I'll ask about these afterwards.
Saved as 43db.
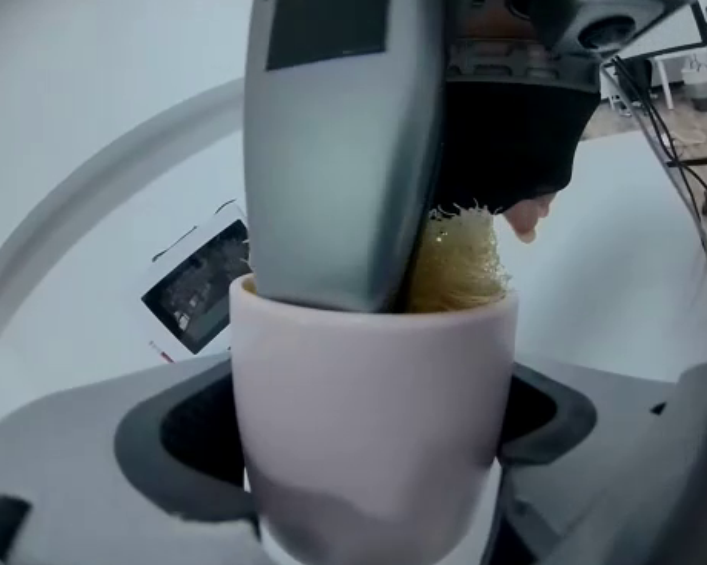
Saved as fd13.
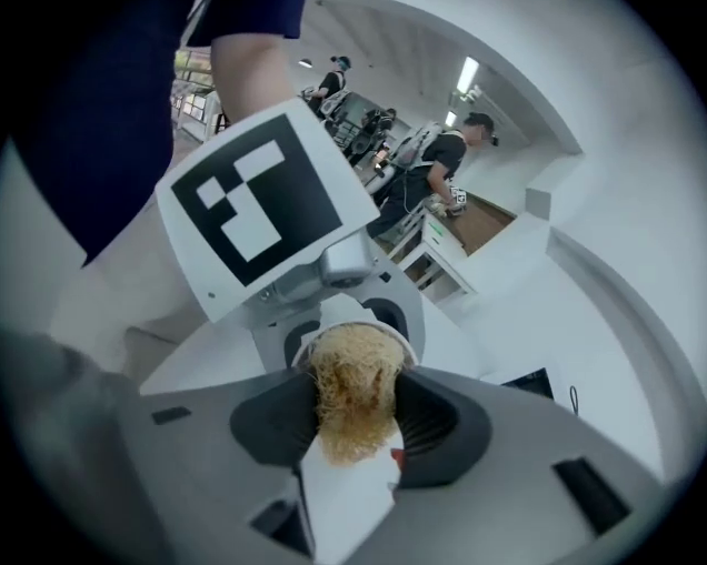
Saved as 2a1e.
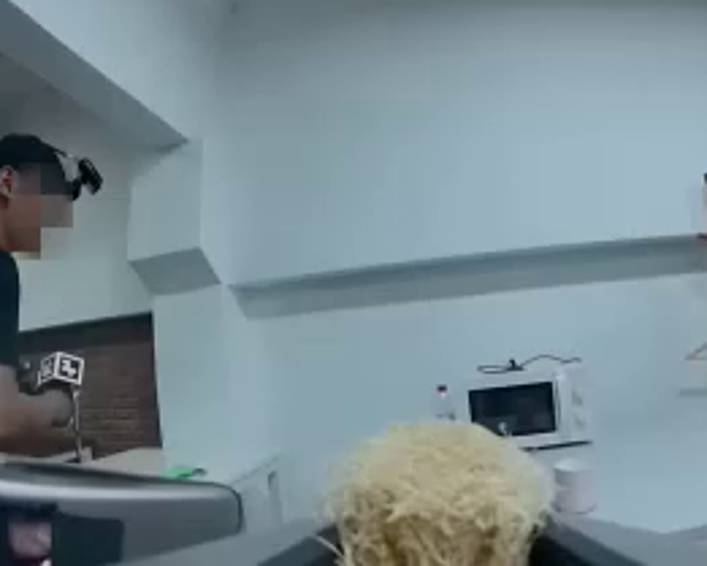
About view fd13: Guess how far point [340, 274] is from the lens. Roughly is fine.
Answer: 10 centimeters
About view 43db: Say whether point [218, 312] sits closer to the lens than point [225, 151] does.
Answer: yes
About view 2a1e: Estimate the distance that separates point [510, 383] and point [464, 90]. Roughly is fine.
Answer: 130 centimeters
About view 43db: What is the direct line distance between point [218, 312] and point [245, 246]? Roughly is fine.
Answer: 15 centimeters
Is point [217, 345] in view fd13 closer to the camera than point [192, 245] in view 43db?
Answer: yes
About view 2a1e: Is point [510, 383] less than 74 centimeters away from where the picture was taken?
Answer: no
